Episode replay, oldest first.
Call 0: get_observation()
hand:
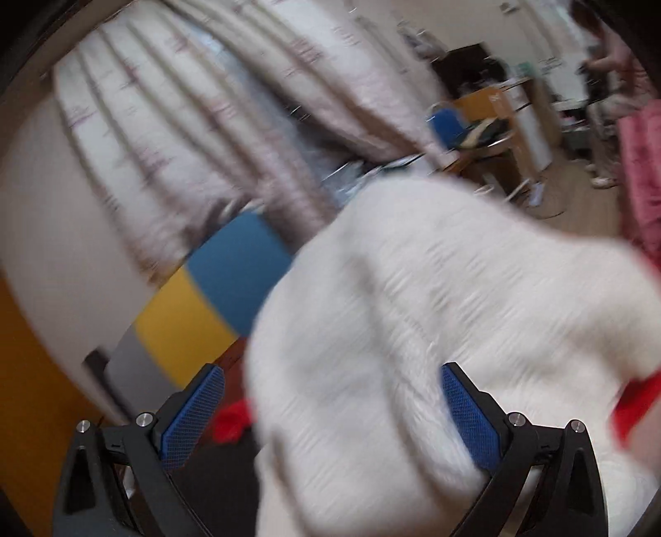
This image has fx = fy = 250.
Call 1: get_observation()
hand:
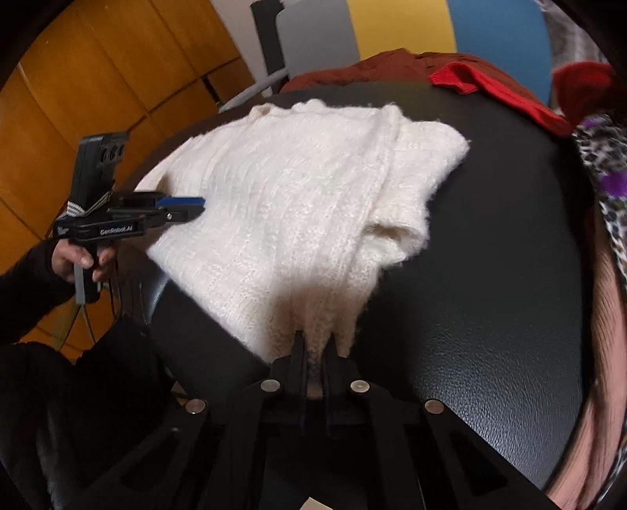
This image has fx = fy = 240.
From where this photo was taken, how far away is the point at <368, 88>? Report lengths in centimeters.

33

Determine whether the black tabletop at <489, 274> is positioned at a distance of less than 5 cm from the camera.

Nope

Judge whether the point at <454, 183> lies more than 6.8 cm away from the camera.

Yep

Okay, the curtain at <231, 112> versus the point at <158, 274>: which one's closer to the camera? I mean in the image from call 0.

curtain at <231, 112>

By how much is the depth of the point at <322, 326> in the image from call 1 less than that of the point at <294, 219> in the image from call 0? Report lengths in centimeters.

96

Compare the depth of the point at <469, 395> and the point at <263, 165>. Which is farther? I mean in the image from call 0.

point at <263, 165>

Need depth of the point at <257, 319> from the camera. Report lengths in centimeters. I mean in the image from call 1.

14

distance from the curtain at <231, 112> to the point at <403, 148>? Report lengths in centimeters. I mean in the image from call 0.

79

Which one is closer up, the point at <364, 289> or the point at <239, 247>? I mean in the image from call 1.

point at <364, 289>

